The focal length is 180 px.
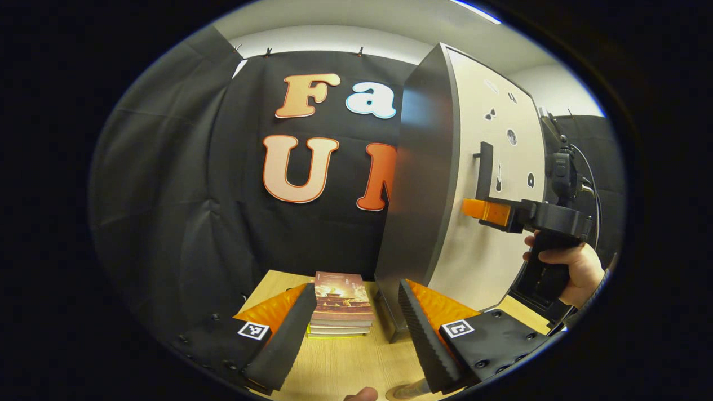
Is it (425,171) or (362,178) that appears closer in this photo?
(425,171)

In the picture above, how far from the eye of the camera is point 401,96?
742mm

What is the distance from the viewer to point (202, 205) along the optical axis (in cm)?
58.3

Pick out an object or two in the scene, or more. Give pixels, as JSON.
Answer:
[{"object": "counter", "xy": [344, 364]}]

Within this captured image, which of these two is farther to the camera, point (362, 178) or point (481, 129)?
point (362, 178)

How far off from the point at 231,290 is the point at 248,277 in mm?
140

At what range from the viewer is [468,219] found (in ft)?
0.940

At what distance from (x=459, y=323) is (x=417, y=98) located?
1.901 ft

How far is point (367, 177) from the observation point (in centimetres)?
73.9

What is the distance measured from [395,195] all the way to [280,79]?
0.860 meters

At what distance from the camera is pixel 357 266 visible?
0.769 m

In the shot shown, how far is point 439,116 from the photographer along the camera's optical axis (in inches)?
12.66

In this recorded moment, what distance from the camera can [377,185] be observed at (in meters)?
0.738

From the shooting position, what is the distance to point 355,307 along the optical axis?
415 millimetres

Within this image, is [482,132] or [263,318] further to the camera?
[482,132]

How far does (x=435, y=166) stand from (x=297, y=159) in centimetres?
56.3

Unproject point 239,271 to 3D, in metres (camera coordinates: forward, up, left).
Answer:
(0.716, -0.409, 0.599)

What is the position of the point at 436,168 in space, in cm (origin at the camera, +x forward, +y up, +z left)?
(33.4, 7.5, -16.2)
